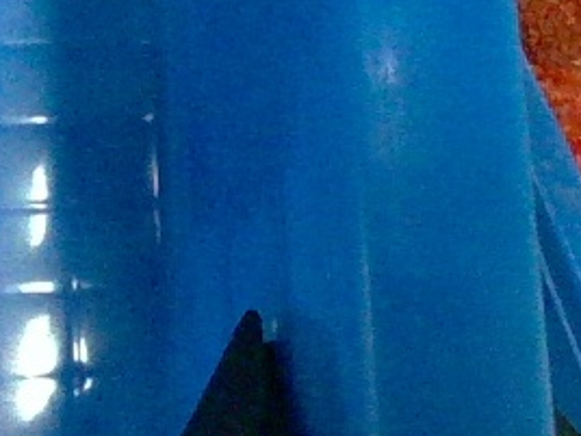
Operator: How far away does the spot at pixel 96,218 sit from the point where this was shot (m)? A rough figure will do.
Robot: 0.21 m
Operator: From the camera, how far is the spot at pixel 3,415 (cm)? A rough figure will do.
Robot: 20 cm
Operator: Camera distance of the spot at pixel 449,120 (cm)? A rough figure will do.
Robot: 7 cm
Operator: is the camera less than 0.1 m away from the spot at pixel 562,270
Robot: No
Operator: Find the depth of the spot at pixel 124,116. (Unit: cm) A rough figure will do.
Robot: 22 cm
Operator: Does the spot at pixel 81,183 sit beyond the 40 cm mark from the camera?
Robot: No
